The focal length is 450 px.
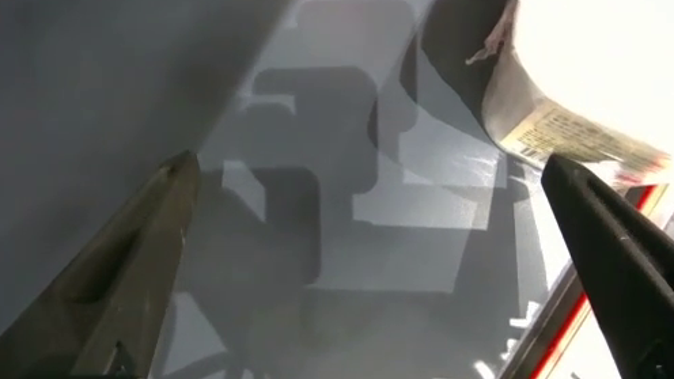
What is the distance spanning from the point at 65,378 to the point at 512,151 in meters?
0.133

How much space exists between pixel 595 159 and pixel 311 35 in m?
0.110

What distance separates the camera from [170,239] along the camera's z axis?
10.5 centimetres

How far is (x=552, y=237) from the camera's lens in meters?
0.153

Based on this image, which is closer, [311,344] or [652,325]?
[652,325]

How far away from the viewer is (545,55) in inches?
3.69

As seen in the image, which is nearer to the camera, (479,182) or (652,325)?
(652,325)

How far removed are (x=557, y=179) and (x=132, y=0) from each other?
0.184 meters

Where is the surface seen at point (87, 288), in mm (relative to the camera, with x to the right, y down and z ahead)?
(-46, 18, 83)

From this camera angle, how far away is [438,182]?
160 millimetres

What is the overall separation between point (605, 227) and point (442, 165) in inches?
2.70

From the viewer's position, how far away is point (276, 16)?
6.95 inches

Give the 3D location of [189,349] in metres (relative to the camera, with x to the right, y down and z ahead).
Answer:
(-0.057, 0.062, 0.174)

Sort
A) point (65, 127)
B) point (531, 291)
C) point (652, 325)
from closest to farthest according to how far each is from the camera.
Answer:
point (652, 325)
point (531, 291)
point (65, 127)

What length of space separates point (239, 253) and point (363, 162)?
2.33 inches

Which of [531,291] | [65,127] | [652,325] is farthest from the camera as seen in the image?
[65,127]

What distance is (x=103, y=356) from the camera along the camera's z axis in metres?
0.075

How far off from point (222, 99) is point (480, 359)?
137 mm

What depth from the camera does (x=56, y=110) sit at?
0.197m

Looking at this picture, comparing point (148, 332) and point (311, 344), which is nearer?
point (148, 332)

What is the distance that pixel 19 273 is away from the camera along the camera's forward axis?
0.194 meters

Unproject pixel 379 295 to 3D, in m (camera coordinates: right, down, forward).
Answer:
(0.015, 0.038, 0.160)

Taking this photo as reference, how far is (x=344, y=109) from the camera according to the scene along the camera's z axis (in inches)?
6.63
